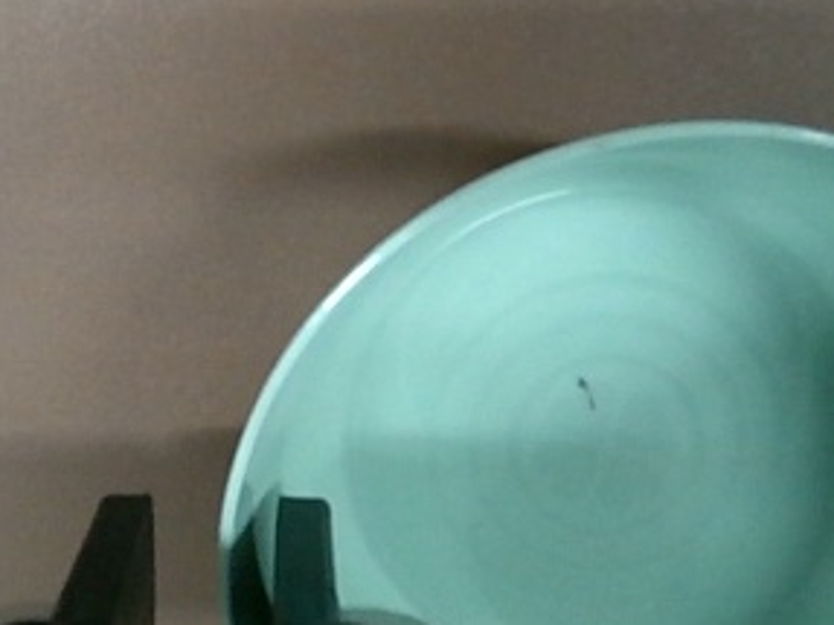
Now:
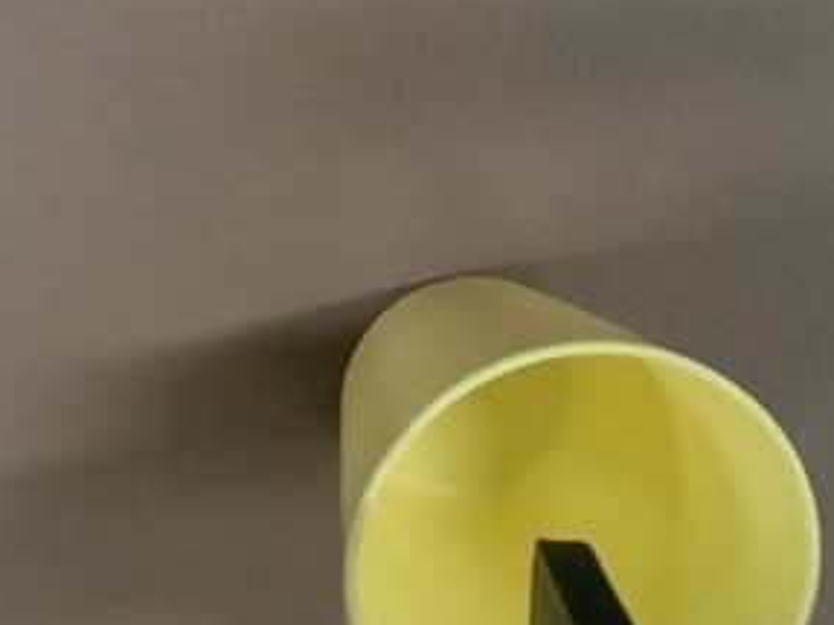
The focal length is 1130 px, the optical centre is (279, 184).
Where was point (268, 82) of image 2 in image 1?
out of view
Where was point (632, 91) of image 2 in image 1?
out of view
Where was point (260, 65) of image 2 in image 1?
out of view
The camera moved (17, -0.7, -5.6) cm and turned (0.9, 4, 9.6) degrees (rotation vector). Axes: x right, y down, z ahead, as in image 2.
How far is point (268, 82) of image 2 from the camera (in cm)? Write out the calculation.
In image 1: out of view, so can't triangulate
Depth by eye ~ 24.4 cm
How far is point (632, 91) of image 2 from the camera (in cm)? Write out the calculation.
In image 1: out of view, so can't triangulate
Depth by eye ~ 25.0 cm
